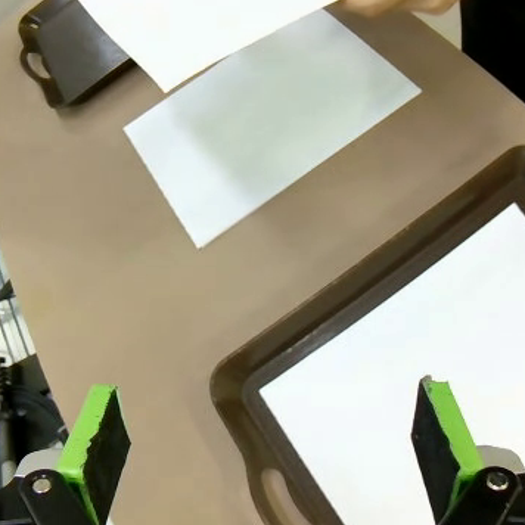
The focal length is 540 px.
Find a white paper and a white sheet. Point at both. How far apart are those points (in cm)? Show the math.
White paper: pixel (502, 322), depth ≈ 43.7 cm
White sheet: pixel (236, 136), depth ≈ 60.1 cm
Gap in the image plane ≈ 30.7 cm
Depth gap = 60.1 − 43.7 = 16.4 cm
Straight-line distance = √(gap in the image plane² + depth gap²) = √(30.7² + 16.4²) = 34.8 cm
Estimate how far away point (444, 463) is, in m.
0.105
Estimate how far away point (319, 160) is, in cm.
56.0
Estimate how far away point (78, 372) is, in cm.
53.7
